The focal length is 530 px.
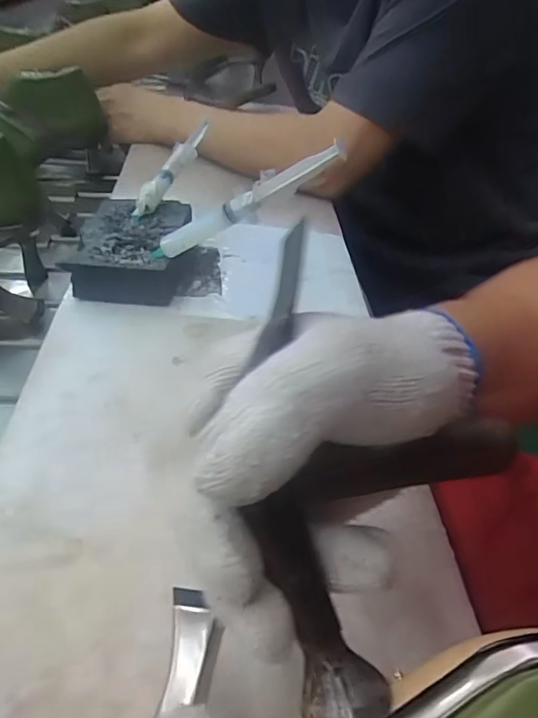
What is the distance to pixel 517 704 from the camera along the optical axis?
0.16 meters

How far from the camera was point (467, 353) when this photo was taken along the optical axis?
0.23m

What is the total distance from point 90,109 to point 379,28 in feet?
1.33

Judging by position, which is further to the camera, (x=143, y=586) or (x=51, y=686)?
(x=143, y=586)

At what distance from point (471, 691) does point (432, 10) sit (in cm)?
55.7

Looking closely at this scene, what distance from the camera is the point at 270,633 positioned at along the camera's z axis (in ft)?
0.50

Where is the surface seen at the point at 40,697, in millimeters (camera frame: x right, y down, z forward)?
(-91, 135, 210)

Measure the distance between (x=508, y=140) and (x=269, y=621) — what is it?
72.2 centimetres

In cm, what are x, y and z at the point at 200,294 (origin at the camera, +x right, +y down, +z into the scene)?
(-5.7, -5.3, 43.8)

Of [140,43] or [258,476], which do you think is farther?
[140,43]

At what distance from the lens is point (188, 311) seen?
1.374 feet

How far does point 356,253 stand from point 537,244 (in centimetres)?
27.1

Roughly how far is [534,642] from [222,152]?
0.53 meters

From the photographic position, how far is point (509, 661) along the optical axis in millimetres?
168

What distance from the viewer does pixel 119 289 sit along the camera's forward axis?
407mm

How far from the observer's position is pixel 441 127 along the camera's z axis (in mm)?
608

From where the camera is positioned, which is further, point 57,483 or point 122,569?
point 57,483

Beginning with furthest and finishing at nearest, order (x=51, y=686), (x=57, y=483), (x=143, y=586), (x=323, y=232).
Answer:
(x=323, y=232)
(x=57, y=483)
(x=143, y=586)
(x=51, y=686)

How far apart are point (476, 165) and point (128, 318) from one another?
1.743 ft

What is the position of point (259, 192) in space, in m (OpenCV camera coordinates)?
(-0.007, -0.114, 0.361)

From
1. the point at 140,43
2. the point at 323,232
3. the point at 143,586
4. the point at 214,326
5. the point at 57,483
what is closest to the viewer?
the point at 143,586

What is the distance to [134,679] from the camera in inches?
8.58

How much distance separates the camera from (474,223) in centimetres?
75.1
